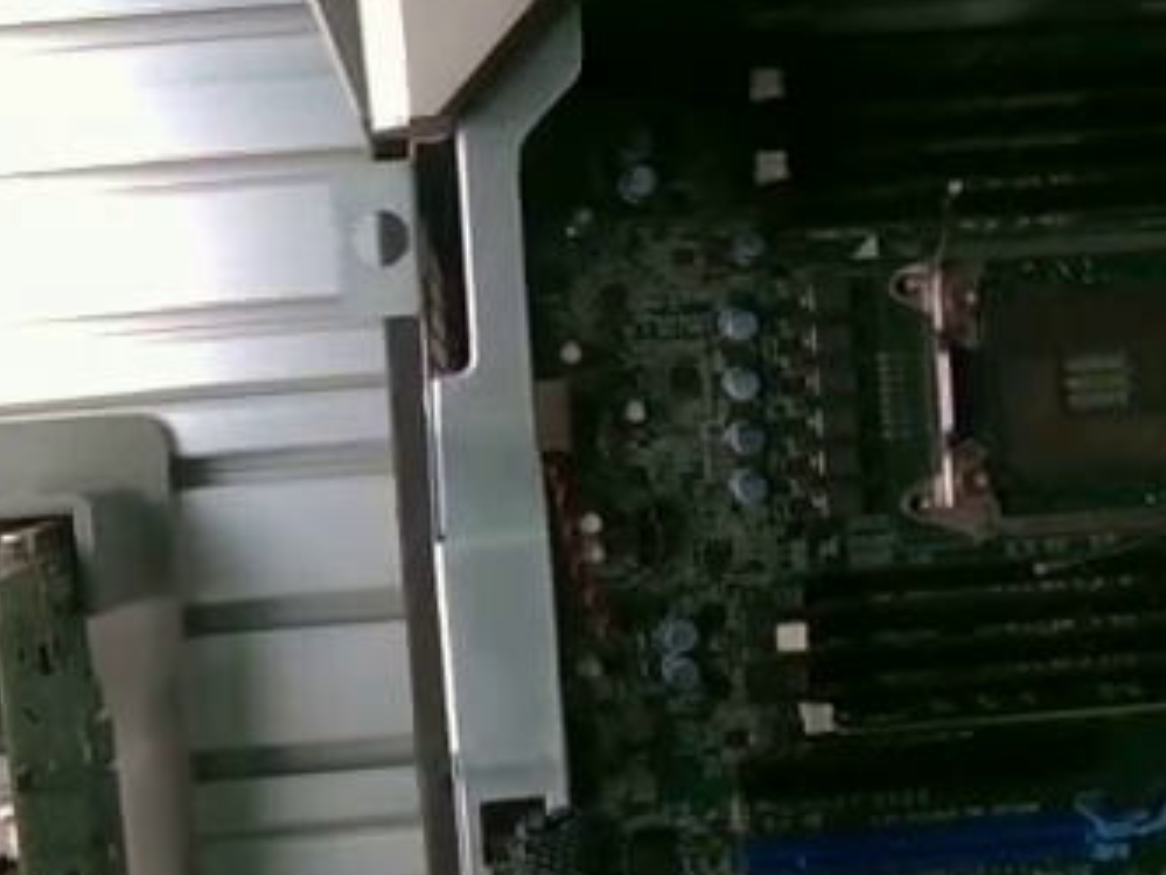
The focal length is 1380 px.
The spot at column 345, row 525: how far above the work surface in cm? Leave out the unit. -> 0.0
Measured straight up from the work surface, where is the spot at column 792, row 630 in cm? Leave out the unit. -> 3.6
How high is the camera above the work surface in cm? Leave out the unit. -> 37.0
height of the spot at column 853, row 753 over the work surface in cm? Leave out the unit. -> 1.9
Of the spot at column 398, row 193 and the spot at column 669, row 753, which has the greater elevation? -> spot at column 398, row 193
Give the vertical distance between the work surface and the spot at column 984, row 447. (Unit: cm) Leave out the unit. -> 2.0
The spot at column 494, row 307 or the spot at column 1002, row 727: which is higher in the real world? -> spot at column 494, row 307
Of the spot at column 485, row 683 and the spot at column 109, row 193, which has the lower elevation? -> spot at column 109, row 193
